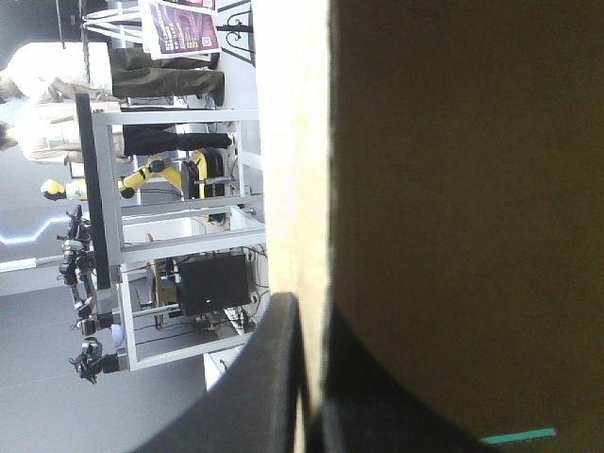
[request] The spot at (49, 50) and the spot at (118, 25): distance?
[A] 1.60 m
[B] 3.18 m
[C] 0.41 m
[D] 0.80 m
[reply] C
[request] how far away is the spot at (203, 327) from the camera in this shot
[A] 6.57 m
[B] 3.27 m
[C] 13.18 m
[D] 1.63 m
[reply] B
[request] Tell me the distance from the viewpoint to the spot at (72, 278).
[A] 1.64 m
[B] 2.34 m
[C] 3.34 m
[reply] B
